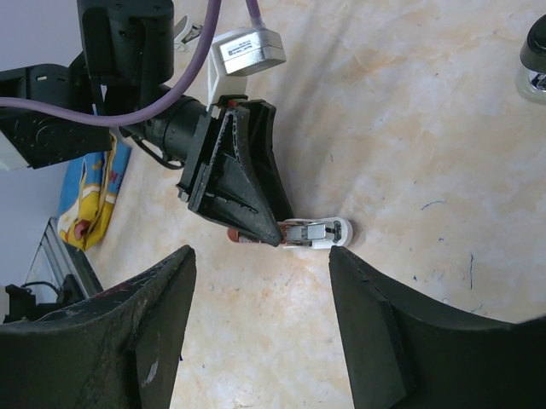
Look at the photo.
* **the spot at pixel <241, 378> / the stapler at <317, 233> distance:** 7 inches
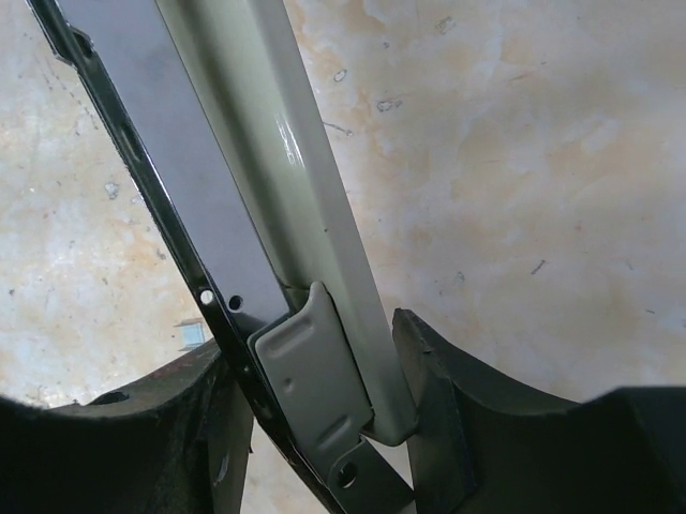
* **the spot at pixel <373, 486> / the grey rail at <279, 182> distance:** 3 inches
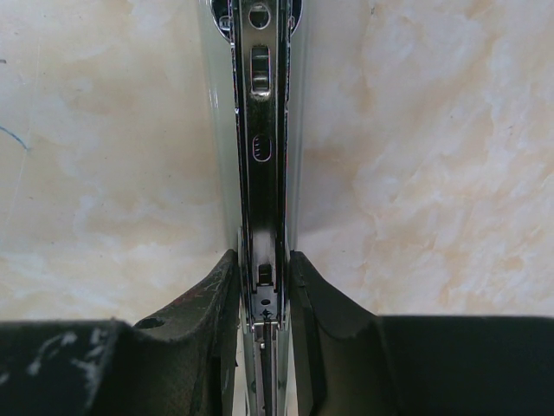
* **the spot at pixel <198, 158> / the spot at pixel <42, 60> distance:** 2 inches
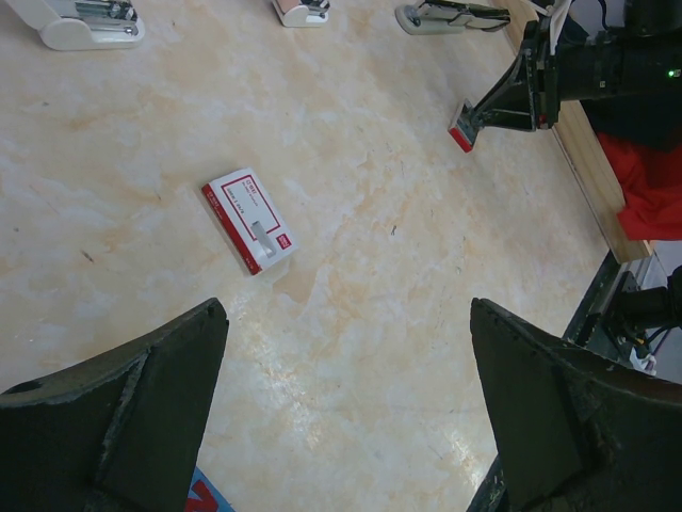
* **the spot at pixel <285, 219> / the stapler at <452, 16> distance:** 17 inches
